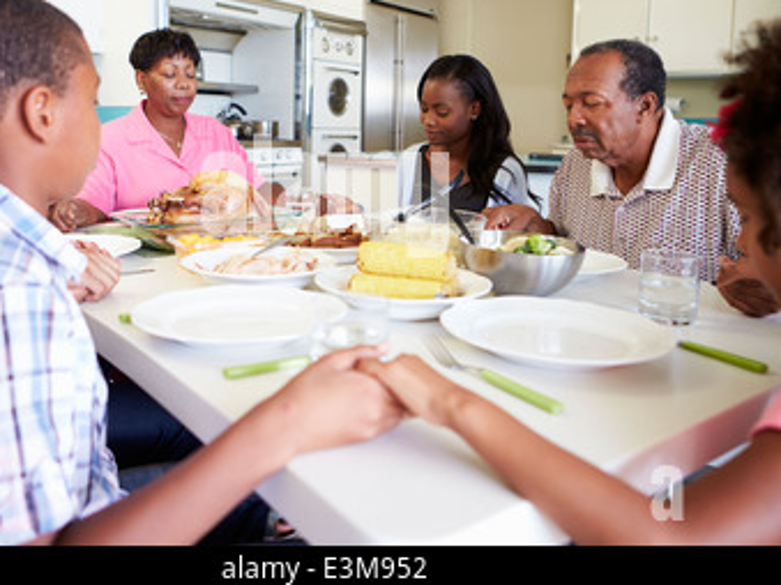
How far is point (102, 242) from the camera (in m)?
1.597
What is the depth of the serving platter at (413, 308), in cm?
111.9
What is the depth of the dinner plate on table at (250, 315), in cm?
105.6
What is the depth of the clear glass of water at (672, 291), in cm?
109.5
